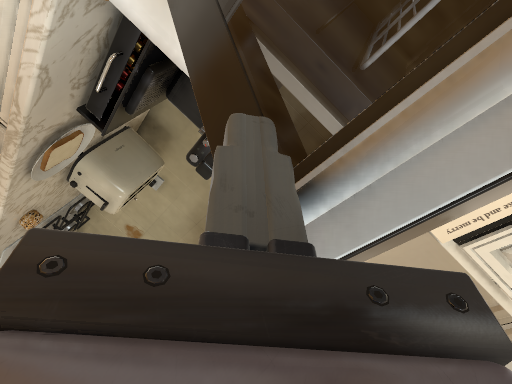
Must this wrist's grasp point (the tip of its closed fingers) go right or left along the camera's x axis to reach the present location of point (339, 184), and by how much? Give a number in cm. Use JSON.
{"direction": "right", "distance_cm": 3.4}

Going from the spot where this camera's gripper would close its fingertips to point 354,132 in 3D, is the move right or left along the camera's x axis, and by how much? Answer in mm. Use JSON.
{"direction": "right", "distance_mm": 53}

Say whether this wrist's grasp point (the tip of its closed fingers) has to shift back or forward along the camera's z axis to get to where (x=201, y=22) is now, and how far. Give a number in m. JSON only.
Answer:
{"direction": "forward", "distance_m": 0.128}

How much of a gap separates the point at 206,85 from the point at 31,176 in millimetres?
732

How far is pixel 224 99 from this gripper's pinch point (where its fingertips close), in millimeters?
108

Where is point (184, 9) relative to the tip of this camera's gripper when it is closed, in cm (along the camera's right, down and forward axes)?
(-6.1, -14.5, 15.3)

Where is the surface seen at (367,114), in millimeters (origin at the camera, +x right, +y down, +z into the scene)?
(53, -37, 158)

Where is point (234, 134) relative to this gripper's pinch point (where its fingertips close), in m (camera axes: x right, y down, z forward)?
(-0.004, 0.001, -0.025)

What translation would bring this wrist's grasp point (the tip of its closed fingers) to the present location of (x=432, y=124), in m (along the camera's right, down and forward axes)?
(0.055, 0.003, -0.056)

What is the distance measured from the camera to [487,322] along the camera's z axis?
6.6cm

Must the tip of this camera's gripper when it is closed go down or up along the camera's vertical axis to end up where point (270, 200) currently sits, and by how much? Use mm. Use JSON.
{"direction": "down", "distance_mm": 25}

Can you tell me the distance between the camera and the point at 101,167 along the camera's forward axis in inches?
40.45

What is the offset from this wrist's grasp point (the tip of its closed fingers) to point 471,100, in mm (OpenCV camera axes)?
(62, -2, -63)

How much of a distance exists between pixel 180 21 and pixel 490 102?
0.291 m

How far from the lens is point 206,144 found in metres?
0.715

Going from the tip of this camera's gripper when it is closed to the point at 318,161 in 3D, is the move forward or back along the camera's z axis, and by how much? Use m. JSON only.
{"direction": "forward", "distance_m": 0.027}

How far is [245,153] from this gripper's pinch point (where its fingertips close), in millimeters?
37

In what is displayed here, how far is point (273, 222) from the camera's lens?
0.299 feet

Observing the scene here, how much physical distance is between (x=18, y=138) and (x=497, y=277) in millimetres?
890

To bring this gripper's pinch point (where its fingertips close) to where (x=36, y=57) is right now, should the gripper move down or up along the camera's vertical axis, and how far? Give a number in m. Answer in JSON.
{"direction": "up", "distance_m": 0.195}
